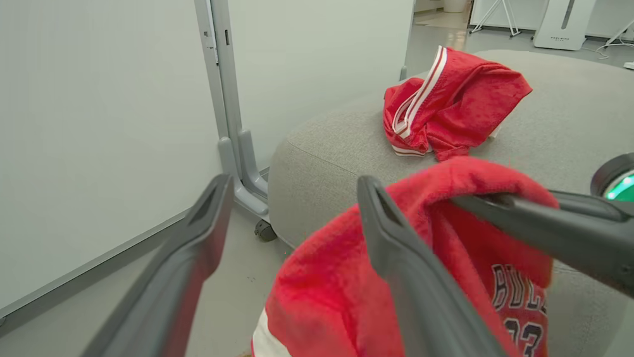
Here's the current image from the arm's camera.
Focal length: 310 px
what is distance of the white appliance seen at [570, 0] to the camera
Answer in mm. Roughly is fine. Roughly 2733 millimetres.
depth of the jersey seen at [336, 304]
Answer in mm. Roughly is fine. 161 millimetres.
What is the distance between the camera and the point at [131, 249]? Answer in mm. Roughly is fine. Approximately 765 millimetres.
